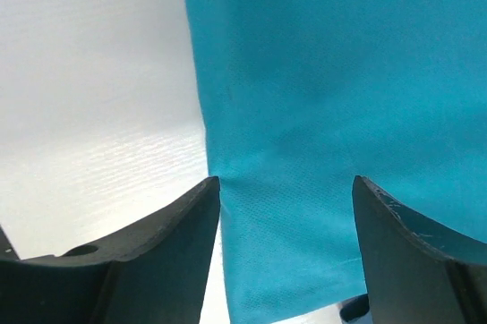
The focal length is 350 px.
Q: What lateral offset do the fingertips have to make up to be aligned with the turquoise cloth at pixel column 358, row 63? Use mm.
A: 43 mm right
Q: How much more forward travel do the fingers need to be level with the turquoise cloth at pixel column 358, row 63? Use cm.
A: 8.6 cm
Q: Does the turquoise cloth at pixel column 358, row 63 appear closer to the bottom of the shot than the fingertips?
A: no
